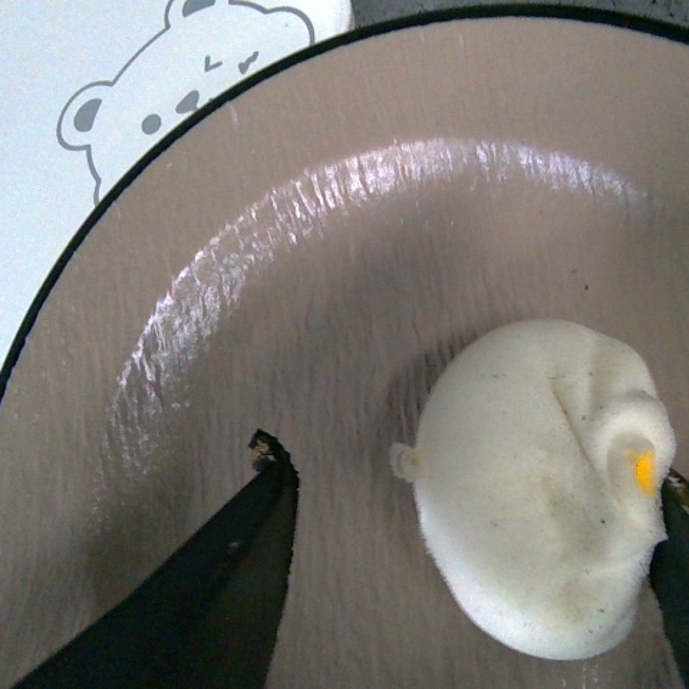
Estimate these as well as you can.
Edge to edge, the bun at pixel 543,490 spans 44 millimeters.
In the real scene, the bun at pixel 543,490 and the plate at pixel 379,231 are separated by 87 millimeters, point to point.
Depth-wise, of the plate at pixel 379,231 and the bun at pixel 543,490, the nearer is the bun.
